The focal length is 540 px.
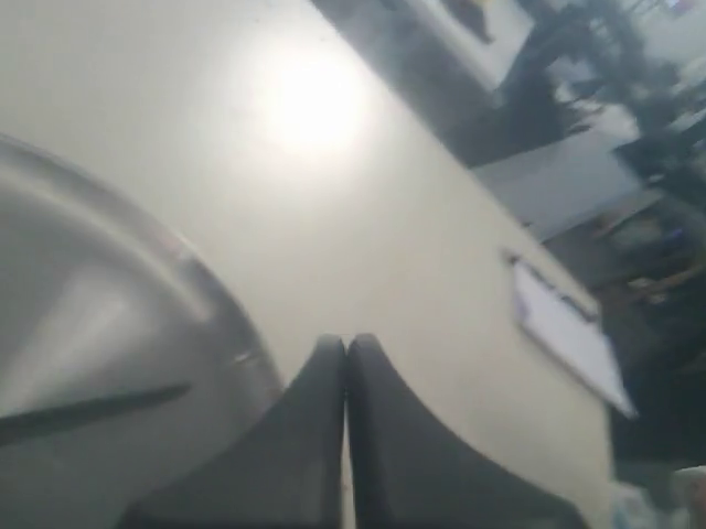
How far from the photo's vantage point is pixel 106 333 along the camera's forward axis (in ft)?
0.857

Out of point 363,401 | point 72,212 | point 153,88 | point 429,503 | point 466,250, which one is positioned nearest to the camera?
point 429,503

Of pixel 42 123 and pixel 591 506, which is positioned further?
pixel 591 506

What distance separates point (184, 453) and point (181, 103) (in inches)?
10.49

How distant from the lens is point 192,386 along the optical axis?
0.887 feet

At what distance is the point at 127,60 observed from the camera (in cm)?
40.4

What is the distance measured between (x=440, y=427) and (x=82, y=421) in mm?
205

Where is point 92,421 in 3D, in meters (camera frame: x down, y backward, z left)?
(0.077, -0.234, 0.110)

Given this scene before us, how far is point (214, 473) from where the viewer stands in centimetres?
6.3

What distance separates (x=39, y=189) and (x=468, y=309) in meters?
0.357

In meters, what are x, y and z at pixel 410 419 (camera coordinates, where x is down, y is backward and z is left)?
(0.026, -0.078, -0.009)

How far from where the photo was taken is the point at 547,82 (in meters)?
1.302

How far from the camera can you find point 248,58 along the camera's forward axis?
0.525 meters

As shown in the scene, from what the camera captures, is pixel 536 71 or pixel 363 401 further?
pixel 536 71

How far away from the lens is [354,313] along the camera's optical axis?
392 mm

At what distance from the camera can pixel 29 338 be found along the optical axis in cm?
23.8

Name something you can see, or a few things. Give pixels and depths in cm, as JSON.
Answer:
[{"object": "stick", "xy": [89, 411], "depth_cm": 23.5}, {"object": "tray", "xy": [100, 320], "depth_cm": 26.3}]

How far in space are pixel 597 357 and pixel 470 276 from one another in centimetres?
19.3
